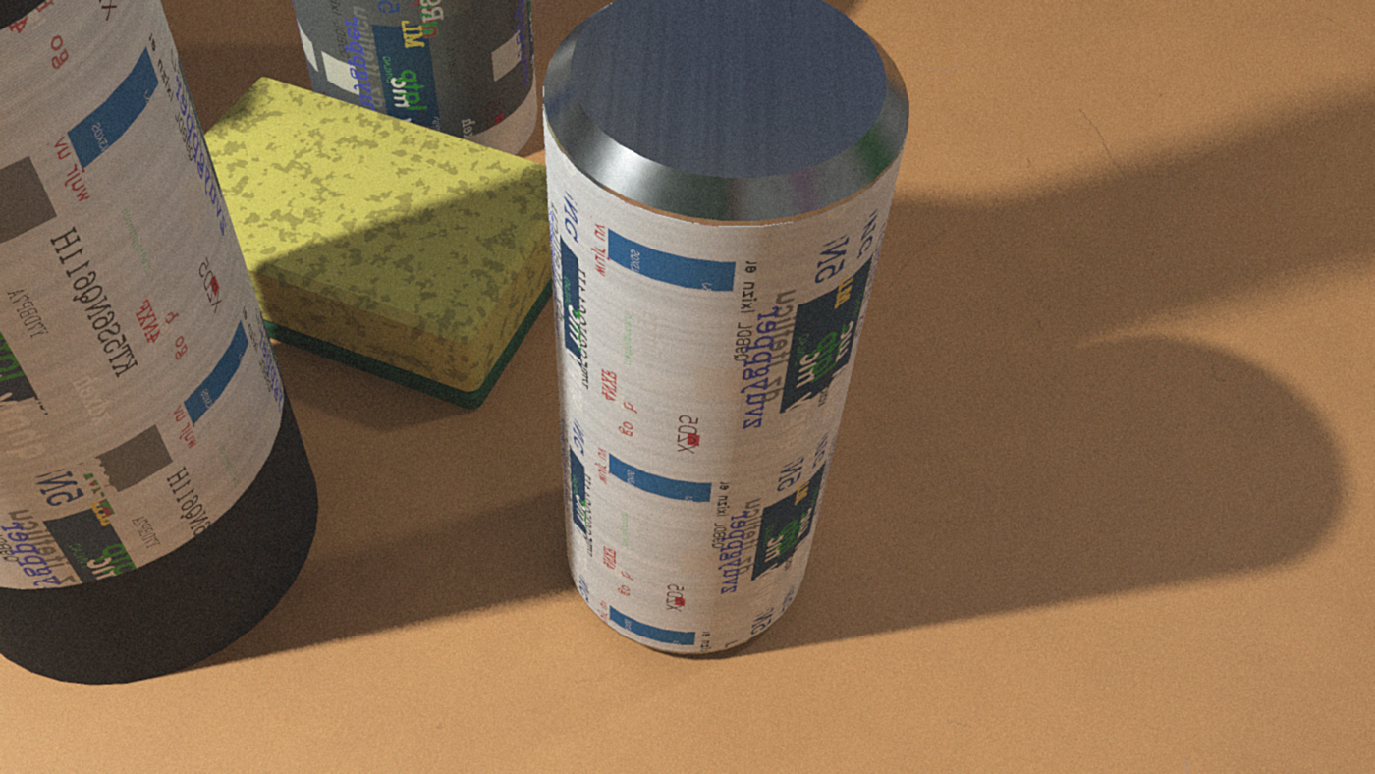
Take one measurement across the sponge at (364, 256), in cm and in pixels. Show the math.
Physical span: about 6.5 cm
Endpoints: (332, 360), (407, 122)
Apparent span = sqrt((407 - 332)^2 + (360 - 122)^2) = 250 px
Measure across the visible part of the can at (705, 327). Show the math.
Physical span: about 4.9 cm
Endpoints: (555, 327), (861, 327)
Apparent span = 861 - 555 = 306 px
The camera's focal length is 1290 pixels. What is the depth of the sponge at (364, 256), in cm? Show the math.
Depth = focal length * physical span / apparent span = 1290 * 6.5 / 250 = 33.5 cm
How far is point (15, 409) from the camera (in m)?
0.195
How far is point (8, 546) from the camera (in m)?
0.220
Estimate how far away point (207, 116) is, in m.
0.371
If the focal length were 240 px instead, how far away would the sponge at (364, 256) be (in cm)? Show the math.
Depth = focal length * physical span / apparent span = 240 * 6.5 / 250 = 6.2 cm
